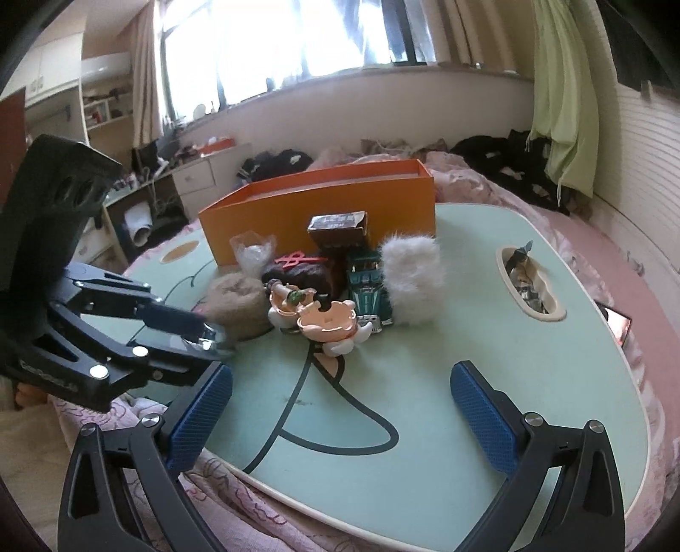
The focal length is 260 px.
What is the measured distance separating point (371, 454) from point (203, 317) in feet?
0.42

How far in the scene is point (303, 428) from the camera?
10.7 cm

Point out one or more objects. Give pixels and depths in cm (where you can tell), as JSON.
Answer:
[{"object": "peach shell-shaped toy case", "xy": [327, 323], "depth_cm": 13.2}, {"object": "green toy car", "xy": [366, 285], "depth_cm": 15.8}, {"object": "brown carton", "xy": [338, 227], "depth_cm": 17.7}, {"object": "clear bag", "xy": [253, 253]}, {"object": "orange box", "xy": [323, 204], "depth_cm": 22.2}]

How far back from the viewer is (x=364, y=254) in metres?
0.18

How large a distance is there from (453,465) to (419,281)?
0.302ft

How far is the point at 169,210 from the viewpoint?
1538mm

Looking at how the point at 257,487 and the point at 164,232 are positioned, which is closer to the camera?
the point at 257,487

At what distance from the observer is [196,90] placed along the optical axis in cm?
135.6

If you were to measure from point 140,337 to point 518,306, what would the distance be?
0.31 meters

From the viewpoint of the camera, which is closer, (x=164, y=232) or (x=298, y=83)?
(x=298, y=83)

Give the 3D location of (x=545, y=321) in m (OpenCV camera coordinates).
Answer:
(0.131, 0.020, 0.129)

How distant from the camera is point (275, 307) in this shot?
157 millimetres

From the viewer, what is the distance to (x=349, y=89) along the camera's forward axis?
1122 mm

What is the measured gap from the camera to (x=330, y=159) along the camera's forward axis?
1.21 m

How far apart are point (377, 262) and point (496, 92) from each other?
1427mm

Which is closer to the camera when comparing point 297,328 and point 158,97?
point 297,328

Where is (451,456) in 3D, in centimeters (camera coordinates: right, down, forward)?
(4.5, 6.7, 8.3)

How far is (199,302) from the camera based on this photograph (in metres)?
0.22
